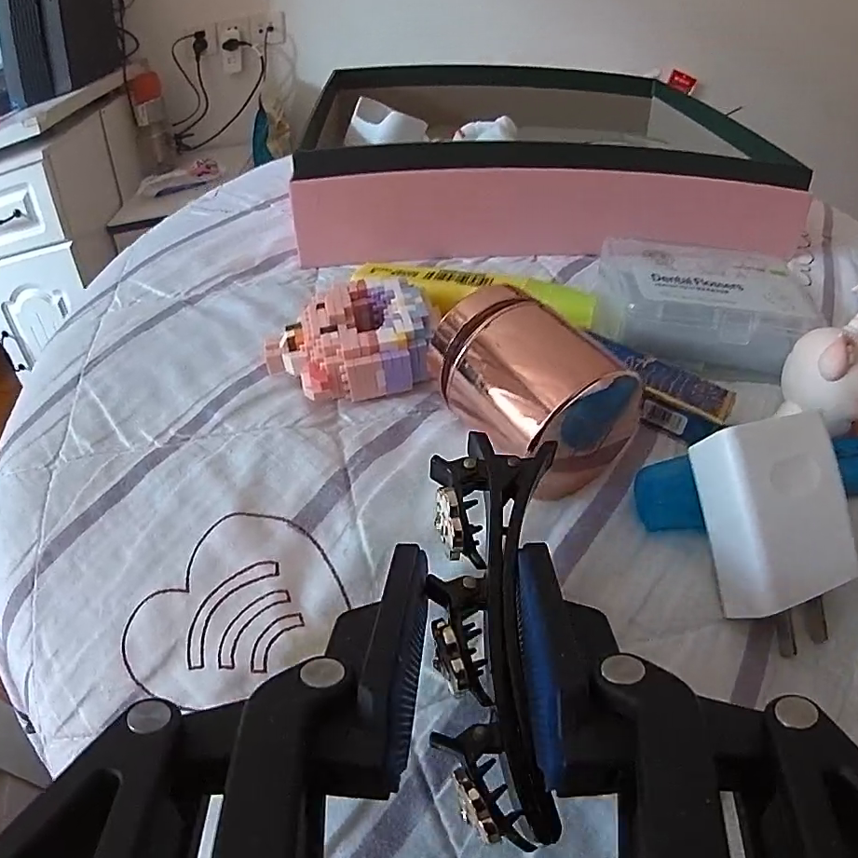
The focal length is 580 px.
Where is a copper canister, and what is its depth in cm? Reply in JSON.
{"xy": [511, 367], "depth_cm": 15.8}
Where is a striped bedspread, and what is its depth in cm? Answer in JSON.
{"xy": [180, 523], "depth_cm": 15.2}
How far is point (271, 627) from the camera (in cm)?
13.1
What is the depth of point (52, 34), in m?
0.729
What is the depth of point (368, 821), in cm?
9.8
